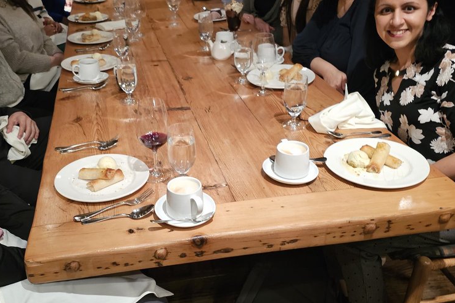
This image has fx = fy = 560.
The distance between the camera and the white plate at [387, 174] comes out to 4.3 ft.
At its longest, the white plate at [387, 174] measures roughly 0.8 ft.
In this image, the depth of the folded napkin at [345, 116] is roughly 4.9 ft.
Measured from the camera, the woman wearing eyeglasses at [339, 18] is 7.0 ft away.
